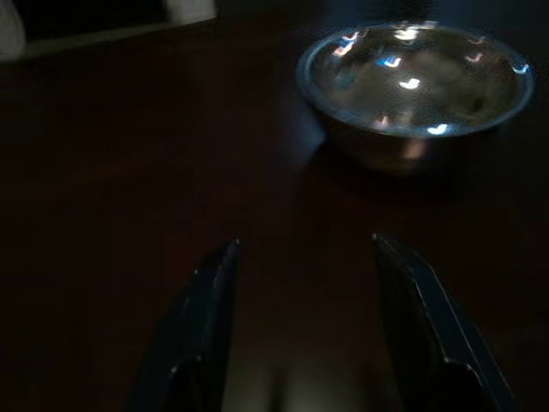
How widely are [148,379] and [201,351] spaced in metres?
0.010

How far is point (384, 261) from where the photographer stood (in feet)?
0.318

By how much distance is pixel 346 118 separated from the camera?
230 mm

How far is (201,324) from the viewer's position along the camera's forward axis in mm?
71

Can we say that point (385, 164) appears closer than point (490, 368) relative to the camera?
No

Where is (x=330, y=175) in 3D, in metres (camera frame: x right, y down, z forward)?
(0.043, -0.023, 0.276)

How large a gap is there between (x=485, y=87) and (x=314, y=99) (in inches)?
5.22

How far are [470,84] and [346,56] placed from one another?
0.099 m

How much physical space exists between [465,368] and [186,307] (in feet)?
0.183

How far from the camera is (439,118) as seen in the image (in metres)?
0.272

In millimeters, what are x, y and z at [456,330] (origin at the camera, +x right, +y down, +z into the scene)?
(36, 25, 68)

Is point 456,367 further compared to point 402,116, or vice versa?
point 402,116

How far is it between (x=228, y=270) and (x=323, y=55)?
237mm

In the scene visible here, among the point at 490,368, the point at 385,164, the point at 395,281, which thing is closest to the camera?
the point at 490,368

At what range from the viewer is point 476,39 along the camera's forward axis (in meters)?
0.266

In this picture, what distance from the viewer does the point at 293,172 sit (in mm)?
281

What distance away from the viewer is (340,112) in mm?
235

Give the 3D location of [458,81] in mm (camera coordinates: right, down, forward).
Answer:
(143, -97, 269)

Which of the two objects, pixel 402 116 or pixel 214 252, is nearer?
pixel 214 252

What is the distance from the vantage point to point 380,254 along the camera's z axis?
0.101 meters

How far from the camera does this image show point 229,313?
0.279 ft

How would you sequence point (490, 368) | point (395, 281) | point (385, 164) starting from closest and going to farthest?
point (490, 368) < point (395, 281) < point (385, 164)

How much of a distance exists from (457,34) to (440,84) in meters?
0.040
